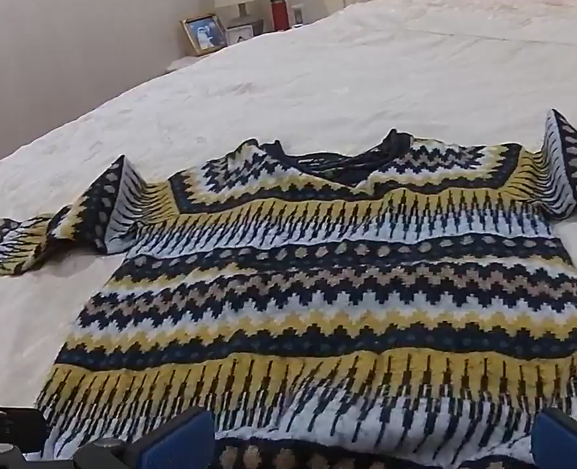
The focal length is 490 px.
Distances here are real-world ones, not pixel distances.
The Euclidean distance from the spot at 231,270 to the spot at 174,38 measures one thousand six hundred sixty-one millimetres.
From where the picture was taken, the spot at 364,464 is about two hundred fourteen millimetres away.
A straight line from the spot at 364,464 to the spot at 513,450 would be seventy-two millimetres long.
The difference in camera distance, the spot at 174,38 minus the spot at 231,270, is one thousand four hundred one millimetres.
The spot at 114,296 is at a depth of three hundred eighty-seven millimetres.
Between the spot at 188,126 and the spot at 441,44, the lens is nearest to the spot at 188,126.
